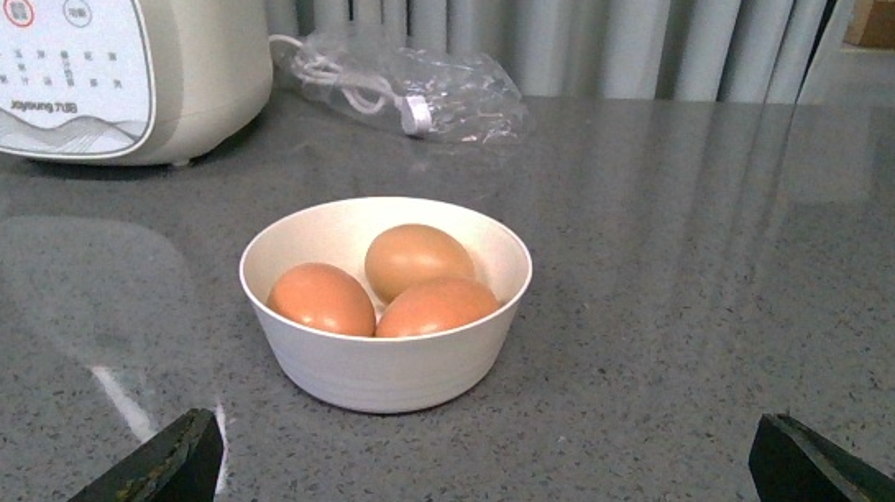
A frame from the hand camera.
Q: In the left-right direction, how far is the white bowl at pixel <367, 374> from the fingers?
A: 0.028 meters left
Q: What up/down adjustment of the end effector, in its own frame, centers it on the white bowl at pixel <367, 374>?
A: 0.075 meters down
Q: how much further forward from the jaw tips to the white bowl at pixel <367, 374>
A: around 0.109 meters
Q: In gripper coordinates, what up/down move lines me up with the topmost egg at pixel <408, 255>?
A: 0.064 meters down
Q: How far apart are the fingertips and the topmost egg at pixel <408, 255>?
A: around 0.192 meters
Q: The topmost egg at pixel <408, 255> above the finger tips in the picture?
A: yes
